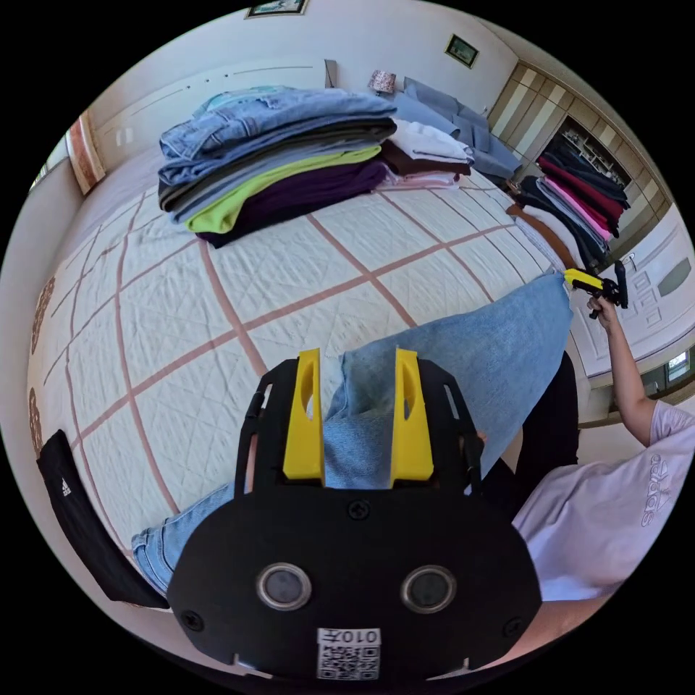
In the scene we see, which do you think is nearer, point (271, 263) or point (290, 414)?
point (290, 414)

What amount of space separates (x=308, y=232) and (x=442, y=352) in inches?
12.16

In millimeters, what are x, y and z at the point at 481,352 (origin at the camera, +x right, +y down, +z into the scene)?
(182, -2, 251)

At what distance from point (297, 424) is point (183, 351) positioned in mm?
264

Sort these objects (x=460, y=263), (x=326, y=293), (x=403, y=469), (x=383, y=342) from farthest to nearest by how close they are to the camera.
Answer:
1. (x=460, y=263)
2. (x=326, y=293)
3. (x=383, y=342)
4. (x=403, y=469)

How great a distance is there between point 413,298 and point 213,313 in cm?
31.0

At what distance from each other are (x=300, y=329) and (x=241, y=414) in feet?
0.434

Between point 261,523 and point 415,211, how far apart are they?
582 mm

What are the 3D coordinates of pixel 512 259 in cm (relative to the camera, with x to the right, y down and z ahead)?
(47.3, -27.8, 44.4)

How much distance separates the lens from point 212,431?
0.205 meters

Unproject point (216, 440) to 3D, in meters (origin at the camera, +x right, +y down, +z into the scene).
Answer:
(-0.165, 0.105, 0.202)

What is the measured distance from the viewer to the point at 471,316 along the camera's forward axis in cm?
26.7

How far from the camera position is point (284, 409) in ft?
0.272

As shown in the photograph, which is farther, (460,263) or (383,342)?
(460,263)

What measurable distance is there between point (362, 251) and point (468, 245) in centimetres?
28.8

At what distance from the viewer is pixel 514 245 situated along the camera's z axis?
48.4 centimetres

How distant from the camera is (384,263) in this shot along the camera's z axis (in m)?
0.332

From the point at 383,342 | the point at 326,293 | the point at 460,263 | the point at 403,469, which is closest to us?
the point at 403,469

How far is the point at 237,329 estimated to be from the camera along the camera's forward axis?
0.824ft

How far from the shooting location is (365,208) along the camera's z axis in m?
0.385

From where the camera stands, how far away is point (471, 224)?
456 millimetres

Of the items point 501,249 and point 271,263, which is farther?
point 501,249

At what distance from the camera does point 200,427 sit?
203mm
